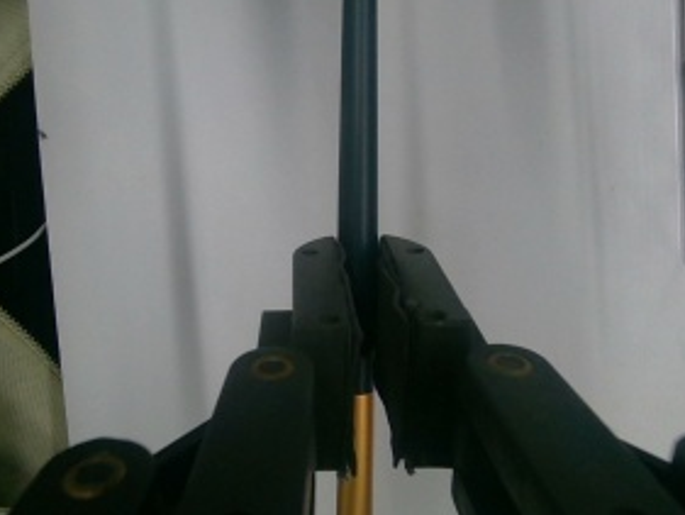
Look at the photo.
distance from the surface at (388, 42) to the dark paintbrush at (357, 103) (centimetres) ... 12.3
closer: the dark paintbrush at (357, 103) or the surface at (210, 308) ... dark paintbrush at (357, 103)
camera range to the surface at (40, 257) (centimetres) ... 22.2
